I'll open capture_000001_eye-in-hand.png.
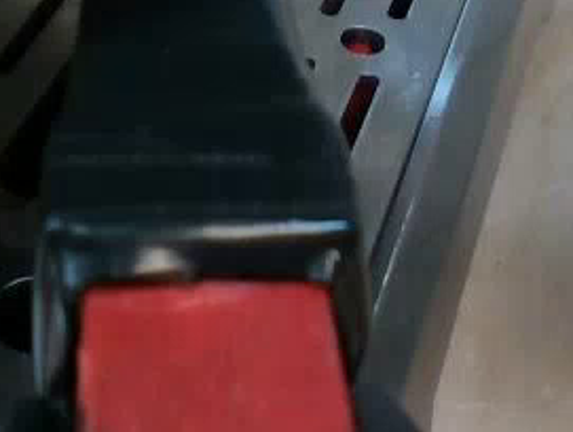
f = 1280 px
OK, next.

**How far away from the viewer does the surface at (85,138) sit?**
The surface at (85,138) sits about 4.3 inches away.

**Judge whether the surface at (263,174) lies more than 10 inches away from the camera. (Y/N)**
N

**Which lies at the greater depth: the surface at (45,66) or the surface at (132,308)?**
The surface at (45,66) is further.

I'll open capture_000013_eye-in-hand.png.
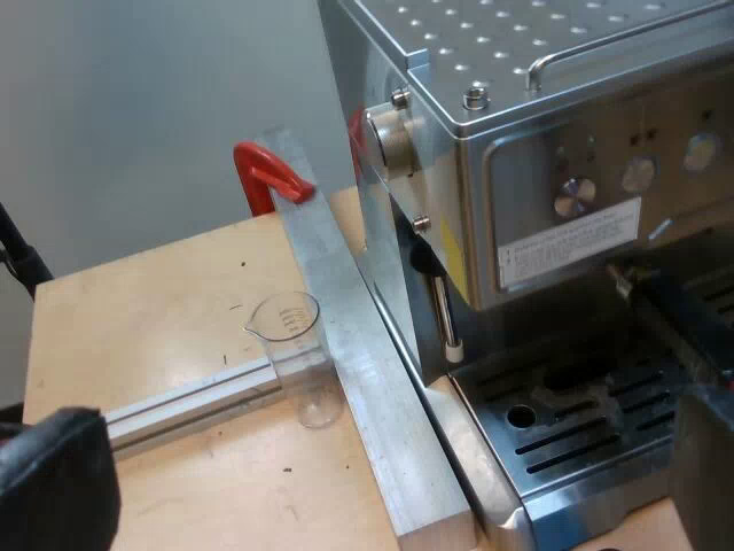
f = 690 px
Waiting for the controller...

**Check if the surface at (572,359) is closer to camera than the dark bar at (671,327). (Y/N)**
N

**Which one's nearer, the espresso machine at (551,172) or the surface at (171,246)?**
That's the espresso machine at (551,172).

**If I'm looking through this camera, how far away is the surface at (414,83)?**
I'd estimate 11.7 inches.

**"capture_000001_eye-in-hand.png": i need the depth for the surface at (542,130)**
I'd estimate 15.4 inches.

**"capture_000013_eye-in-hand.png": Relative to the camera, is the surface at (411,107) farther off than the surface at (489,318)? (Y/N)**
N

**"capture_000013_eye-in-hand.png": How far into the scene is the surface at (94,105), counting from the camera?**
Depth: 47.3 inches.

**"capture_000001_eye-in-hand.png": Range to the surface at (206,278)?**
4.0 inches, roughly.

